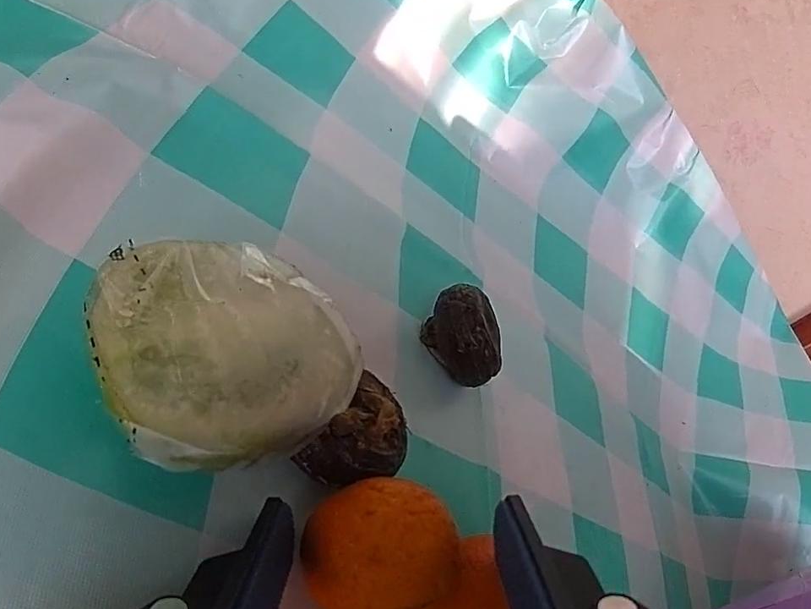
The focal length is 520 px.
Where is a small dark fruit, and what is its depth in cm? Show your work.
Location: (463, 336)
Opposite edges: (437, 298), (499, 371)
Size in the image = sqrt((499 - 437)**2 + (371 - 298)**2) = 96 px
Real size ~ 3.8 cm
Distance = focal length * real size / size in the image = 520 * 3.8 / 96 = 20.6 cm
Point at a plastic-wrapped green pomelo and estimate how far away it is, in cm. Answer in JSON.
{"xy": [223, 359], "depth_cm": 9.6}
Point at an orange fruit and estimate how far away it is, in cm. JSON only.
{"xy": [383, 542], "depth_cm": 10.2}
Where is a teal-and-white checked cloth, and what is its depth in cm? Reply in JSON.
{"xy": [8, 53], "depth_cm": 11.8}
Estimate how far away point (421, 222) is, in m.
0.26
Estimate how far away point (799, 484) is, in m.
0.37
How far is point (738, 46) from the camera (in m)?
0.56
